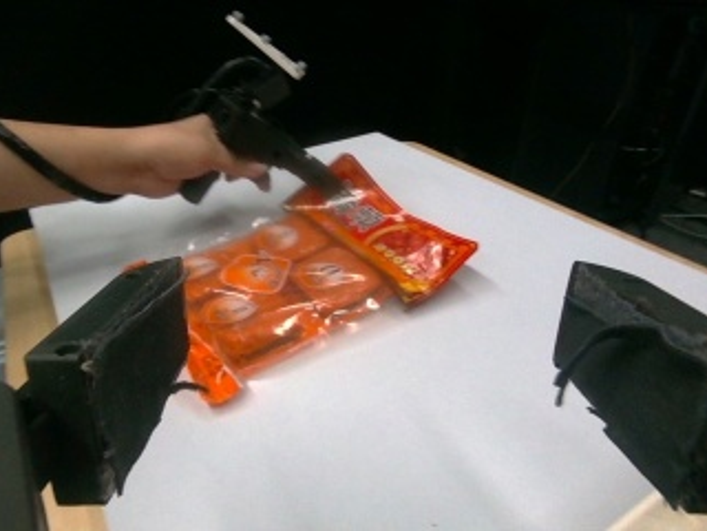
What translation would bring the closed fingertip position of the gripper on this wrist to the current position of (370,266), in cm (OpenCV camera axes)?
(1.2, -0.5, 30.6)

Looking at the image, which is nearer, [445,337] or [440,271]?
[445,337]

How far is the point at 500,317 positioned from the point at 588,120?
1.328 meters

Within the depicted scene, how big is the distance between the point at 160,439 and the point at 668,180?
68.65 inches

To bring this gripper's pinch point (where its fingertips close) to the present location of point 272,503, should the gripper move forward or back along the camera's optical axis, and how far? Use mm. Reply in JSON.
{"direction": "forward", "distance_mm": 140}

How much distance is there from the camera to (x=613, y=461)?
0.925ft

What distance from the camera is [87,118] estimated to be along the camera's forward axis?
1.111 meters

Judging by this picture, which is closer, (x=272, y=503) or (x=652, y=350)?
(x=652, y=350)

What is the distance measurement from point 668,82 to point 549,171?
2.181ft

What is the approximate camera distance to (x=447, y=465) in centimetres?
27.6

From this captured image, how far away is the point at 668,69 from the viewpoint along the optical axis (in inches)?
72.47

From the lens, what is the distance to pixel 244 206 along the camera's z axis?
0.543 metres

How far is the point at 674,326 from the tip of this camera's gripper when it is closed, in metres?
0.060

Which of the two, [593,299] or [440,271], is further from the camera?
[440,271]

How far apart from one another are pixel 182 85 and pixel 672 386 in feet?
4.293

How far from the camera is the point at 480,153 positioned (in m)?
1.660

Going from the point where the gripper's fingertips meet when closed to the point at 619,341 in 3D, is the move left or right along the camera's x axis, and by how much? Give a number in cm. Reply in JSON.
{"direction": "right", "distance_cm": 4.2}

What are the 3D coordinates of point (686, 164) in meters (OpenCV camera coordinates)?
(1.352, -0.411, 2.035)

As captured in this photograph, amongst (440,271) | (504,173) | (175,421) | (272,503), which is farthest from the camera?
(504,173)

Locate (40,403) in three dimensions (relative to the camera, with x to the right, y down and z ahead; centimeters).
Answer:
(-4.3, 1.9, 6.2)

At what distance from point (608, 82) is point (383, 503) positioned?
59.16 inches

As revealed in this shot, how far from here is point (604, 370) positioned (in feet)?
0.282

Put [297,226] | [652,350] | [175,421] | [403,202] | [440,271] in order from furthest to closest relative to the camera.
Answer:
[403,202] > [297,226] > [440,271] > [175,421] > [652,350]

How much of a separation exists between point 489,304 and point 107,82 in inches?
42.87

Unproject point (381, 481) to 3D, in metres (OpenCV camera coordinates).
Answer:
(0.015, 0.119, 0.266)

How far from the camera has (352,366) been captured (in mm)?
339

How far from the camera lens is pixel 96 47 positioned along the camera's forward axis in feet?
3.455
